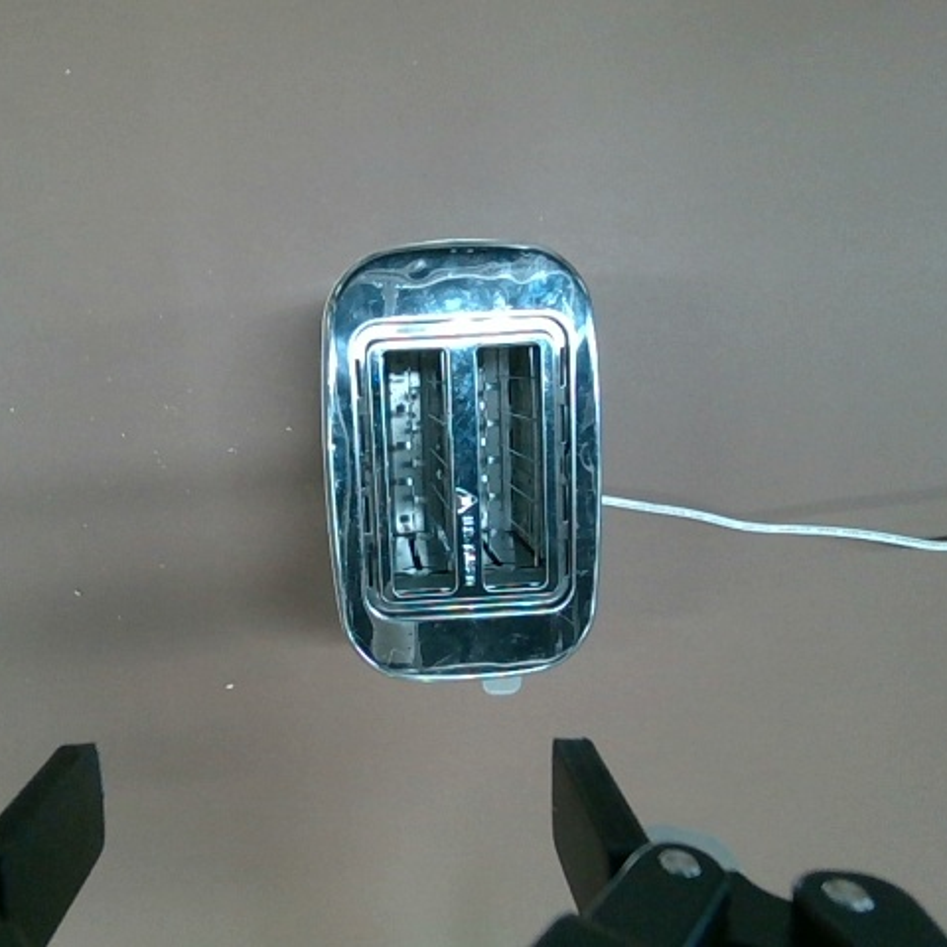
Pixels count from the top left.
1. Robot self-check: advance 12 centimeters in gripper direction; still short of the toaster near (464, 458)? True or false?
True
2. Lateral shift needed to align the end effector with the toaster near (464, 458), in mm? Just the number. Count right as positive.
+61
